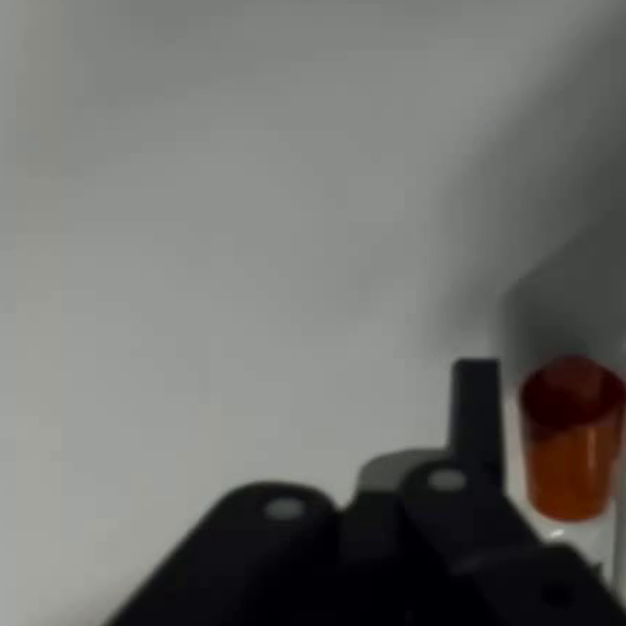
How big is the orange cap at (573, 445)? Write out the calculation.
Actual size ~ 3.0 cm
Opposite edges: (573, 356), (573, 520)
Size in pixels = 520 - 356 = 164 px
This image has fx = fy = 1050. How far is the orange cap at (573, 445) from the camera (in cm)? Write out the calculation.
Depth = focal length * actual size / size in pixels = 1050 * 3.0 / 164 = 19.2 cm
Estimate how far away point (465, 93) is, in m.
0.155
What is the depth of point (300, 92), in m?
0.153
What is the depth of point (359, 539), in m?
0.121
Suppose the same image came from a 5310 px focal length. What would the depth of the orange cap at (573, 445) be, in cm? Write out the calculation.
Depth = focal length * actual size / size in pixels = 5310 * 3.0 / 164 = 97.1 cm
